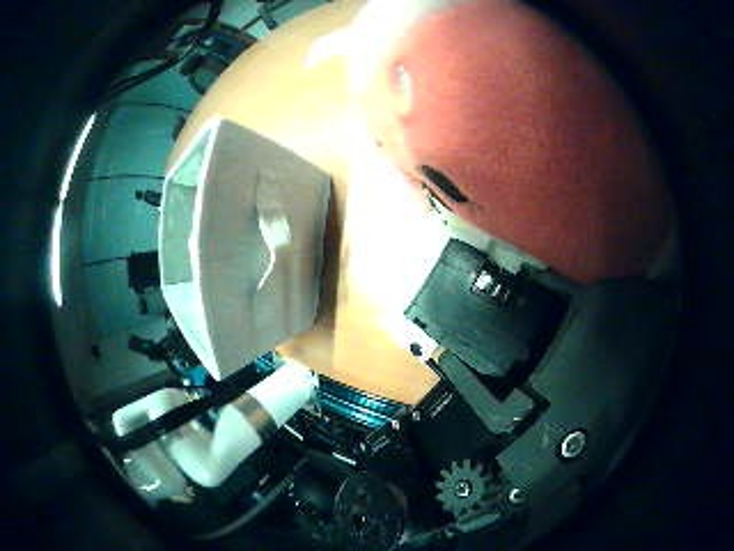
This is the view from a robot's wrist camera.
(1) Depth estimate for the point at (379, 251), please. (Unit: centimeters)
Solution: approximately 20.9cm
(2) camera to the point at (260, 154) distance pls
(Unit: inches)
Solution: approximately 4.6in
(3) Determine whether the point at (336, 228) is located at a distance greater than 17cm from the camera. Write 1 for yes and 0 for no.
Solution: 1
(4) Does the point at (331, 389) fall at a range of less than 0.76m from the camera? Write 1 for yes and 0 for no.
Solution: 1
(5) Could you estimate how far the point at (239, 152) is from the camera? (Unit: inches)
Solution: approximately 3.9in
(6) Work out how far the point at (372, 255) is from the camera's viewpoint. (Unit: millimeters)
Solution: approximately 213mm
